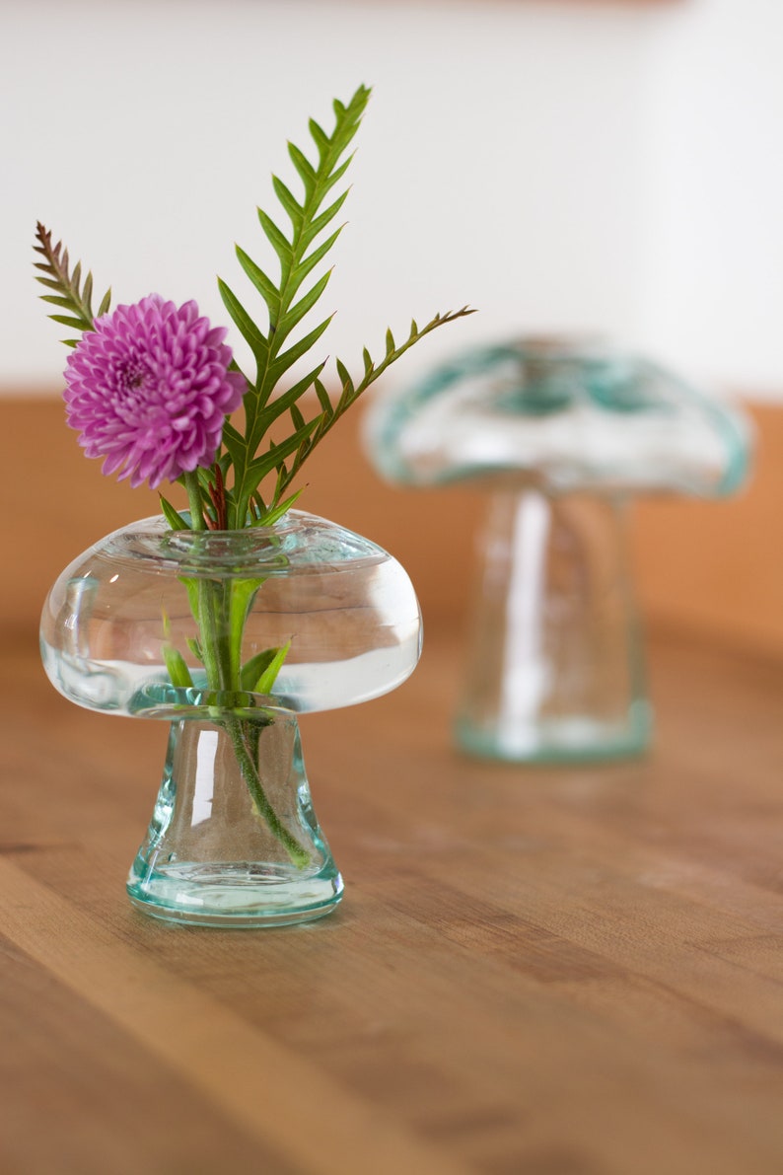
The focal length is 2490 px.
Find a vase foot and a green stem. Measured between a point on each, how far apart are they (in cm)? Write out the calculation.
Vase foot: pixel (234, 896), depth ~ 73.3 cm
Green stem: pixel (262, 795), depth ~ 72.8 cm
Gap across the image ~ 3.1 cm
Depth gap = 73.3 - 72.8 = 0.5 cm
Straight-line distance = sqrt(gap across the image**2 + depth gap**2) = sqrt(3.1**2 + 0.5**2) = 3.1 cm
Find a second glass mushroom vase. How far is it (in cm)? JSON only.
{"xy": [232, 695], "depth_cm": 71.3}
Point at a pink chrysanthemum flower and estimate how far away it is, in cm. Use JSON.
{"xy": [152, 391], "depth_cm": 66.9}
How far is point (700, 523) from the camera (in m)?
1.35
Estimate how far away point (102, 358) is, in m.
0.67
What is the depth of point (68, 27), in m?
1.27
